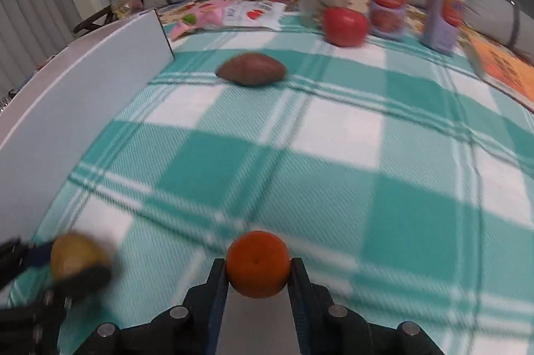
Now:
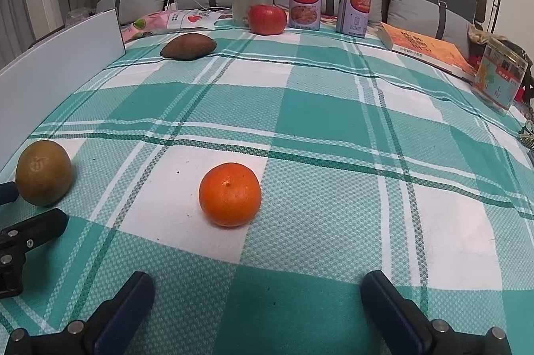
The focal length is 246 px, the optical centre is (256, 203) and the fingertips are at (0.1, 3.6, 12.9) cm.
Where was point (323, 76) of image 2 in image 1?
[419, 144]
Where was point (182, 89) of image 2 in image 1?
[246, 154]
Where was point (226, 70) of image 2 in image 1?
[302, 120]
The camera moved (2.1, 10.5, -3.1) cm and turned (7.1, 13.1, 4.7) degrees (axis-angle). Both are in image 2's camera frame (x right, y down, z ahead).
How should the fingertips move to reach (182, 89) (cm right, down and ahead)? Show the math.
Match in image 1: (246, 154)
Lens distortion: too large to triangulate
Depth by eye ≈ 22.7 cm
Right of the camera ≈ -7.7 cm
Down from the camera ≈ -11.8 cm
Offset = (right, down, depth) - fingertips = (-7.7, -11.8, 22.7) - (0.1, 3.6, 12.9) = (-7.8, -15.4, 9.8) cm
Between the fingers? no
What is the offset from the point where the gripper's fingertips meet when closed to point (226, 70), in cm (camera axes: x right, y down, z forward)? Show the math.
Match in image 1: (302, 120)
Lens distortion: too large to triangulate
Depth by eye ≈ 25.3 cm
Right of the camera ≈ -3.4 cm
Down from the camera ≈ -15.4 cm
Offset = (right, down, depth) - fingertips = (-3.4, -15.4, 25.3) - (0.1, 3.6, 12.9) = (-3.5, -19.0, 12.4) cm
Between the fingers? no
